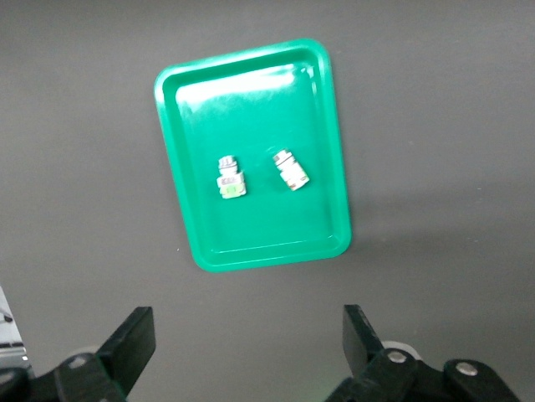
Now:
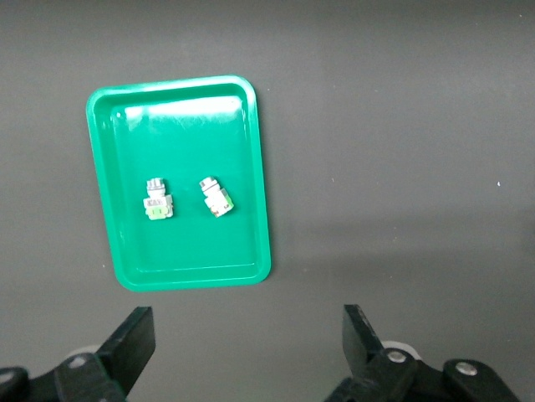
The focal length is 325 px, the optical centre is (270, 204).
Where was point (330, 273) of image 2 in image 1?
[412, 241]
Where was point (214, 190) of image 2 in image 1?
[289, 163]
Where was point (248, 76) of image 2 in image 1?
[318, 39]
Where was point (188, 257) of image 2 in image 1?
[263, 234]
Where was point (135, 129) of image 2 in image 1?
[203, 107]
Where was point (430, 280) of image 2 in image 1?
[523, 242]
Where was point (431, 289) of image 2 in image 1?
[524, 251]
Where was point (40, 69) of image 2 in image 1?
[105, 56]
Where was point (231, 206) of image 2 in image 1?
[307, 178]
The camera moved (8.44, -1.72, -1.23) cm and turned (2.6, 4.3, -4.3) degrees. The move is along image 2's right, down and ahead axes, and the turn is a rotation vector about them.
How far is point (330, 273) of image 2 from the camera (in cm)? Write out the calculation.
Same point in image 1: (412, 241)
Lens distortion: small
Corrected for the turn = (412, 241) rotated by (-2.6, -4.3, 4.3) degrees = (381, 264)
Shift in x = 381 - 330 = 51 px
Pixels from centre = 381 - 270 = 111 px
Depth = (focal length * move right - pixels from centre * move ahead) / shift = (325 * 8.44 - 111 * (-1.23)) / 51 = (2743 - (-136.53)) / 51 = 2879.53 / 51 = 56.5 cm
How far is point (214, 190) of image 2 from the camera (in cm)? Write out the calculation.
Same point in image 1: (289, 163)
Lens distortion: small
Corrected for the turn = (289, 163) rotated by (-2.6, -4.3, 4.3) degrees = (267, 179)
Shift in x = 267 - 214 = 53 px
Pixels from centre = 267 - 270 = -3 px
Depth = (focal length * move right - pixels from centre * move ahead) / shift = (325 * 8.44 - (-3) * (-1.23)) / 53 = (2743 - 3.69) / 53 = 2739.31 / 53 = 51.7 cm
